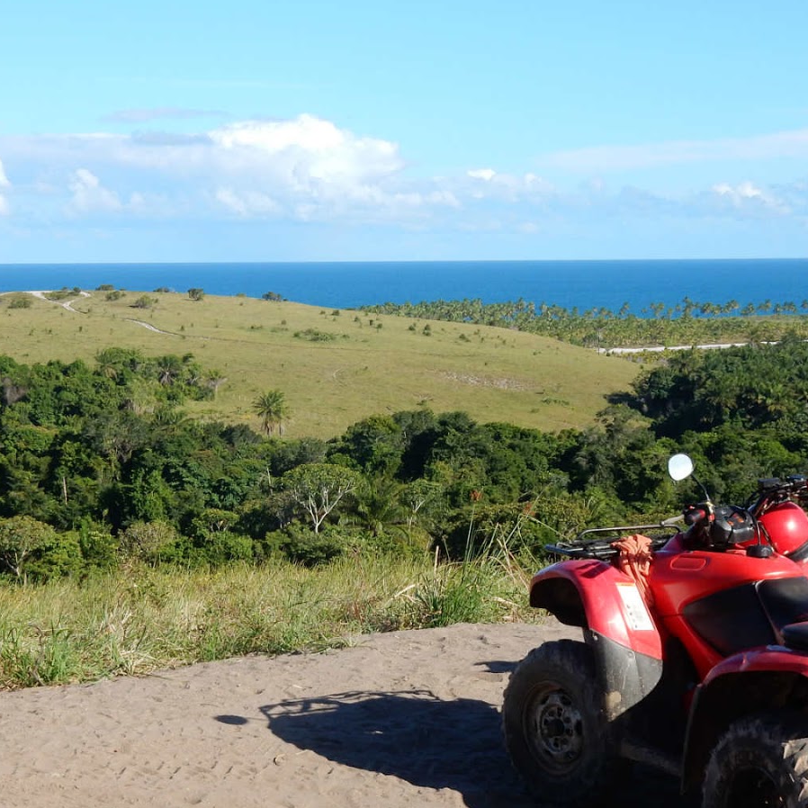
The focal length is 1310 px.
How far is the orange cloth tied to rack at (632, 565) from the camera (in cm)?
556.2
